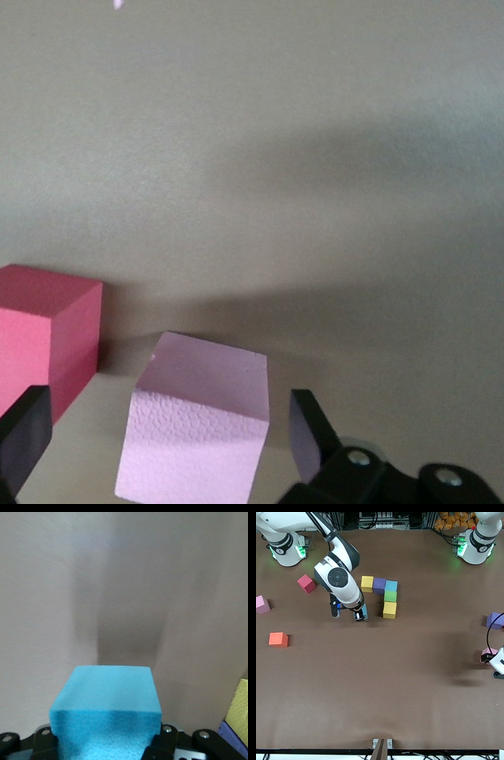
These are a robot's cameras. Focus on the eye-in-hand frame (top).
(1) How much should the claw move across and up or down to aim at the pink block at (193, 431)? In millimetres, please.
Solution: right by 9, then down by 15
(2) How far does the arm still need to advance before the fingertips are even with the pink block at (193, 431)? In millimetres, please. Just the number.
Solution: 12
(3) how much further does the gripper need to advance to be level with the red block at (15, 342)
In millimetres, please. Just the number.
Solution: 21
